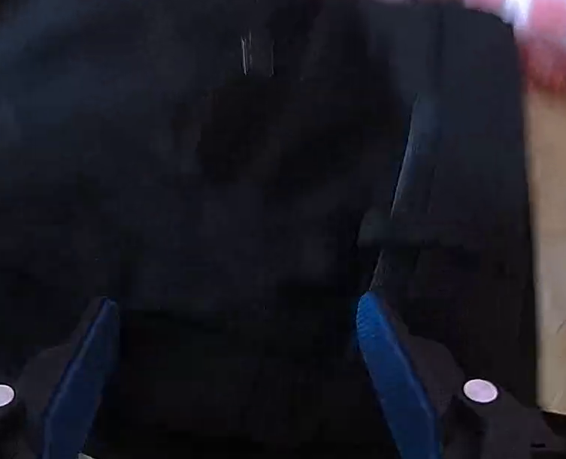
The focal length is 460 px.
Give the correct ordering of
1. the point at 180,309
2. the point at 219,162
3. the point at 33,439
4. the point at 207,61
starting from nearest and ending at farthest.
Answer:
1. the point at 33,439
2. the point at 180,309
3. the point at 219,162
4. the point at 207,61

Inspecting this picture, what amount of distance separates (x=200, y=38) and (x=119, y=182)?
75 mm

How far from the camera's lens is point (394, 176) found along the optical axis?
14.6cm

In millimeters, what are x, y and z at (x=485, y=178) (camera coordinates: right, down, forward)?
(65, -15, 138)

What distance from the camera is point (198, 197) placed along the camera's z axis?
138 mm

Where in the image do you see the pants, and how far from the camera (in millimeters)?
(180, 163), 143 millimeters

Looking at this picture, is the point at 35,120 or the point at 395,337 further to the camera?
the point at 35,120

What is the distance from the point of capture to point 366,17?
0.188m

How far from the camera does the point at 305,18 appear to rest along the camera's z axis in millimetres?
185

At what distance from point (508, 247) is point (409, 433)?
7.1cm

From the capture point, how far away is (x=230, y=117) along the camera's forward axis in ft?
0.500

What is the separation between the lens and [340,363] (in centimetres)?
11.9

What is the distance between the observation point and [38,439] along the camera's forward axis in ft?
0.205

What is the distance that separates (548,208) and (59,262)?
7.55 inches

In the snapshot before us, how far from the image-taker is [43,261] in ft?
0.405

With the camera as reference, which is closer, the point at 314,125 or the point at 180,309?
the point at 180,309

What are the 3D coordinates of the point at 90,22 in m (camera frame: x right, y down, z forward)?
(-0.085, -0.092, 0.180)
